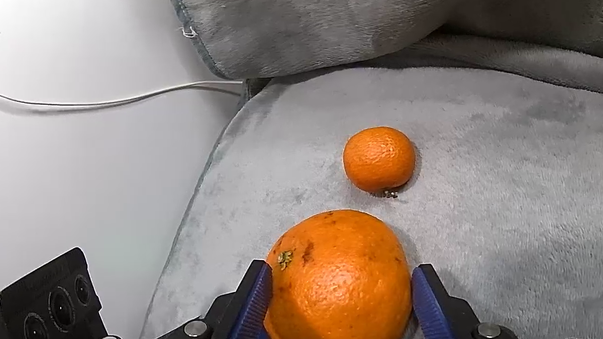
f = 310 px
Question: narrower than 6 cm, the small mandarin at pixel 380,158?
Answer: yes

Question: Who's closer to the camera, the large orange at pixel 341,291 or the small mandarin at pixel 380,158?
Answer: Between the large orange at pixel 341,291 and the small mandarin at pixel 380,158, the one more in the foreground is the large orange.

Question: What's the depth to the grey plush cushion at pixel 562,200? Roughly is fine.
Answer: The distance between the lens and the grey plush cushion at pixel 562,200 is 11 cm.

